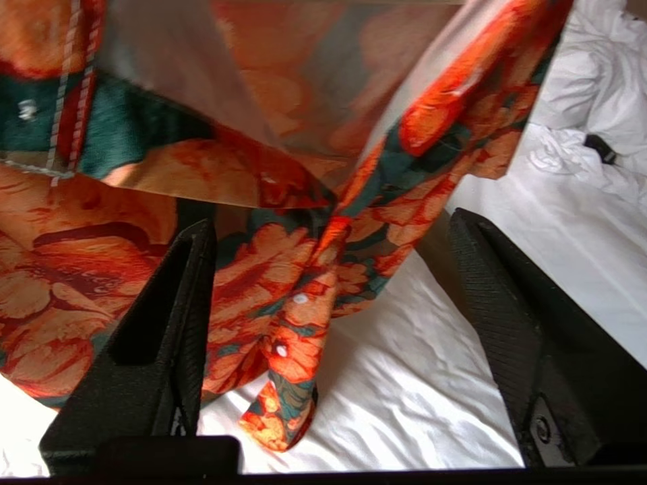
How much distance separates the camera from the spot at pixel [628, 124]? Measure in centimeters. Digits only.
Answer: 123.4
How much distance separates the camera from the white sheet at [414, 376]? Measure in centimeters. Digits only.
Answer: 68.5
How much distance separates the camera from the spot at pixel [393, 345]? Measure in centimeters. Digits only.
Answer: 70.9
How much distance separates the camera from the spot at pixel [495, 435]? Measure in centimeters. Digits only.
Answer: 66.4
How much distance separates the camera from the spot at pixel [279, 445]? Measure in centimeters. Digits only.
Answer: 55.1
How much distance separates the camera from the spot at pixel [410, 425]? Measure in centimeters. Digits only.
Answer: 63.9
